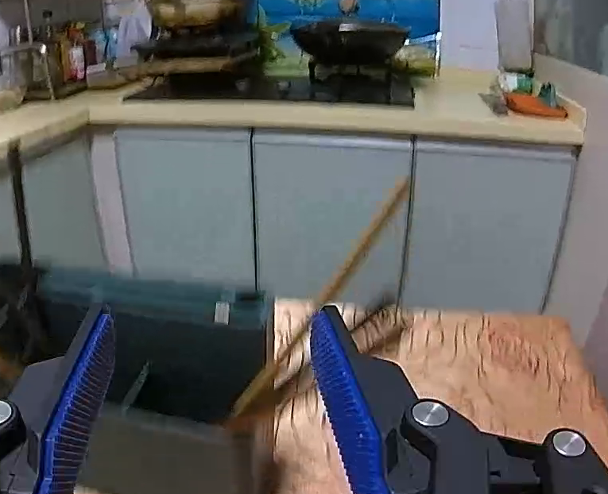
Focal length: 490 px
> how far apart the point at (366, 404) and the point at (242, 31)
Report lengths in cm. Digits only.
138
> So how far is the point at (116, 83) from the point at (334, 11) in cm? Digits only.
72
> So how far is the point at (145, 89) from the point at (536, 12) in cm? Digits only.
120
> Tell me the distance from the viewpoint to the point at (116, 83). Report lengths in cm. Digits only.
135
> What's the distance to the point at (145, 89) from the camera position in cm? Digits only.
127
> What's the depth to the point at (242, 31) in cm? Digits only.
130
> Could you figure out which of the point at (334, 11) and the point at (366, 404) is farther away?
point at (334, 11)
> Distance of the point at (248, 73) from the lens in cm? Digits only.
142
